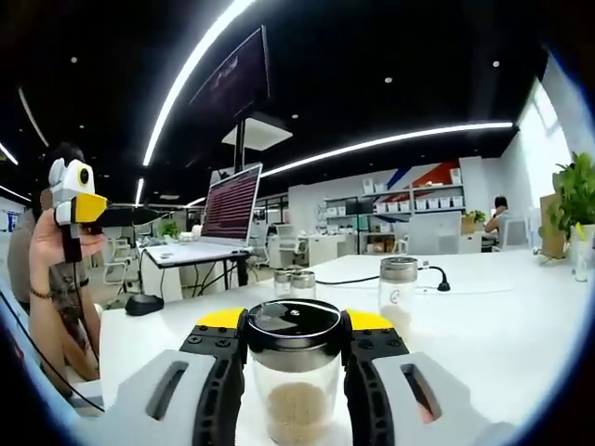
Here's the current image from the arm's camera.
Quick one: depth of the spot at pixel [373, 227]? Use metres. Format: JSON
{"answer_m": 5.07}
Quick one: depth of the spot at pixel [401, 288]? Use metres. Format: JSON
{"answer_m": 0.21}
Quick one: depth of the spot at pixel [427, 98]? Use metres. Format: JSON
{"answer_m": 2.06}
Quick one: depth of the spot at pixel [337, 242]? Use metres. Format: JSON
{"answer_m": 3.63}
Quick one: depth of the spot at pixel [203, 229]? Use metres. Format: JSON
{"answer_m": 0.73}
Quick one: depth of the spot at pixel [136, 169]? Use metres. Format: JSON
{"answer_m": 3.46}
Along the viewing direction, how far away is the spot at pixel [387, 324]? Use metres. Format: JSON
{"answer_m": 0.08}
